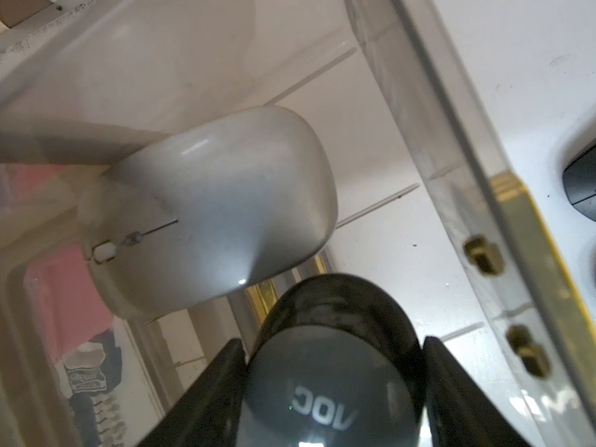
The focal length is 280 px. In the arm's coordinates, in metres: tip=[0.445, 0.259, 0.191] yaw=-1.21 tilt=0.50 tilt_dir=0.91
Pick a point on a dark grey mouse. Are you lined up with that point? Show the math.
Dark grey mouse: pixel (335, 406)
Going straight down, the gripper lands at: (329, 357)
Offset right in the image ≈ 0.007 m
Offset up in the image ≈ -0.002 m
Image right, in the arm's axes = (cos(yaw), sin(yaw)) = (cos(-1.21), sin(-1.21)) = (0.353, -0.936)
Image up, in the arm's axes = (-sin(yaw), cos(yaw)) = (0.936, 0.353)
Move = offset right × image right + offset up × image up = 0.007 × (0.353, -0.936) + (-0.002) × (0.936, 0.353) = (0.001, -0.007) m
New position = tip + move = (0.445, 0.259) + (0.001, -0.007) = (0.446, 0.252) m
Length of the move = √(0.001² + (-0.007)²) = 0.007 m
Lined up (within 0.02 m)? 0.007 < 0.02, so yes
